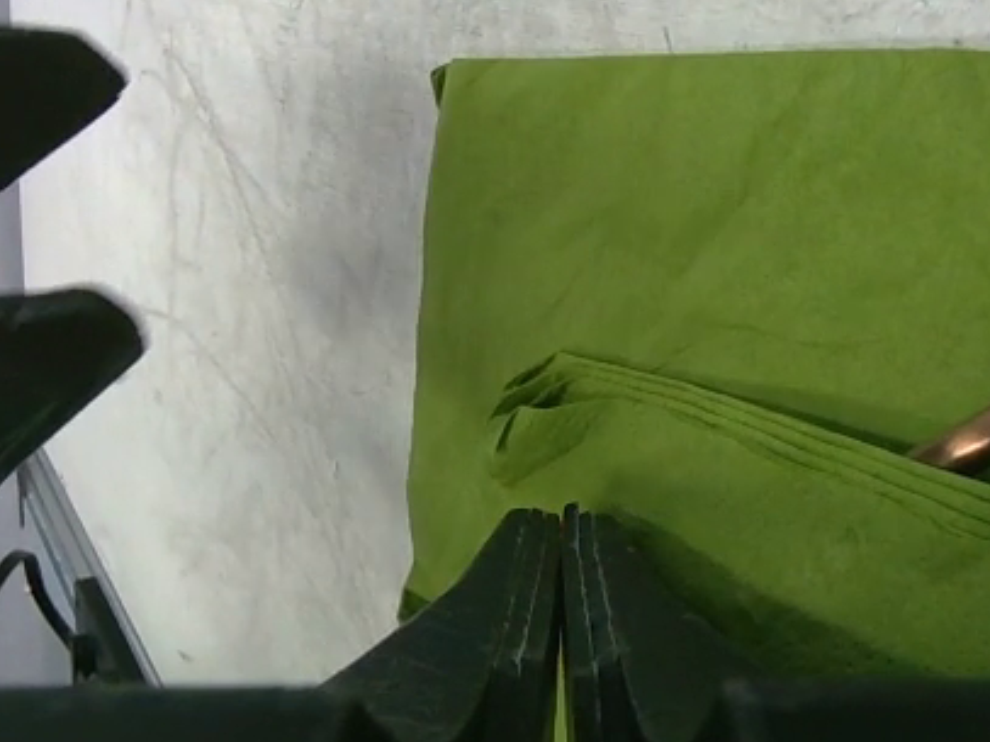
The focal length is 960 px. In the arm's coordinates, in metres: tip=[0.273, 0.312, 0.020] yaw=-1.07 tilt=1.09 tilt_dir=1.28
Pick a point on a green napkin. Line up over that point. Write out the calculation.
Green napkin: pixel (723, 280)
Going straight down, the gripper lands at: (555, 516)
Offset right in the picture ≈ 0.024 m
Offset up in the picture ≈ 0.037 m
Picture right, in the arm's axes = (cos(yaw), sin(yaw)) = (cos(-1.07), sin(-1.07)) = (0.480, -0.877)
Picture up, in the arm's axes = (-sin(yaw), cos(yaw)) = (0.877, 0.480)
Move = offset right × picture right + offset up × picture up = 0.024 × (0.480, -0.877) + 0.037 × (0.877, 0.480) = (0.044, -0.003) m
Target = tip + move = (0.273, 0.312) + (0.044, -0.003) = (0.317, 0.309) m
Distance to move = √(0.044² + (-0.003)²) = 0.044 m
Lined up to begin with (within 0.02 m)? 0.044 ≥ 0.02, so no
